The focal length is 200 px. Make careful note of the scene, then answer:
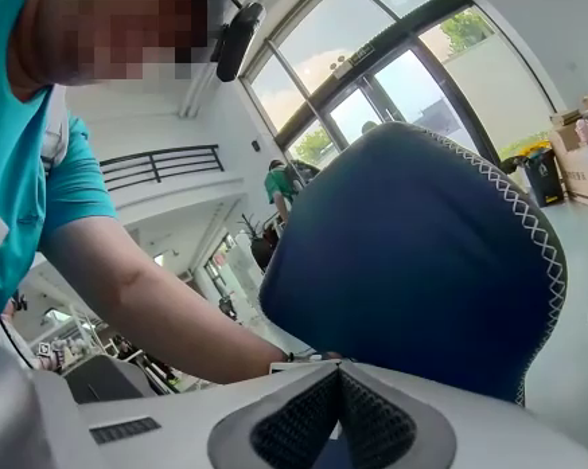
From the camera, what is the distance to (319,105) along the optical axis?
2724mm

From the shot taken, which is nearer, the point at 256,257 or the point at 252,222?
the point at 256,257

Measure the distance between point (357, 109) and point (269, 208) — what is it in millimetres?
2058

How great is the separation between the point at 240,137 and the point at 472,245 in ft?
13.068

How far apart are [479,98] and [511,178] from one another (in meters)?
0.956

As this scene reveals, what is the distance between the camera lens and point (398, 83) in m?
2.010

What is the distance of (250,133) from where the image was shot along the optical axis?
3357 millimetres

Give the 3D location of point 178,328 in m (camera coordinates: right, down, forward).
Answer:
(-0.159, 0.118, 0.245)

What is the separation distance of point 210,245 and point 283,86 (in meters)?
4.105

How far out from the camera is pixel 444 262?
14.4cm

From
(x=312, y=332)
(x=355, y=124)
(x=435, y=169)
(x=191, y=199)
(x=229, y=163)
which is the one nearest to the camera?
(x=435, y=169)

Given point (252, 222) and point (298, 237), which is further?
point (252, 222)

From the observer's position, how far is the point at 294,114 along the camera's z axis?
3035 millimetres

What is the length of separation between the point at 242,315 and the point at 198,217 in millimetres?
2906

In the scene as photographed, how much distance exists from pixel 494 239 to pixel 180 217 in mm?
4309

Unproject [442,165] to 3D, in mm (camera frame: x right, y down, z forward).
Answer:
(124, -64, 143)

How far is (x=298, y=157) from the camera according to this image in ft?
10.819

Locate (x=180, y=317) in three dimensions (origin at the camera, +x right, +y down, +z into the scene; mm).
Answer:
(-156, 106, 251)

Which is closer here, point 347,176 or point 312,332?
point 347,176

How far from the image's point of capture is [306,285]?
343mm

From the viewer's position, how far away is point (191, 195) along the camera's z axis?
10.574ft

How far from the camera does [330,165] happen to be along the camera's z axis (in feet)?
0.995

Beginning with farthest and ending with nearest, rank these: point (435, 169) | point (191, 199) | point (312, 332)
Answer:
point (191, 199) > point (312, 332) > point (435, 169)
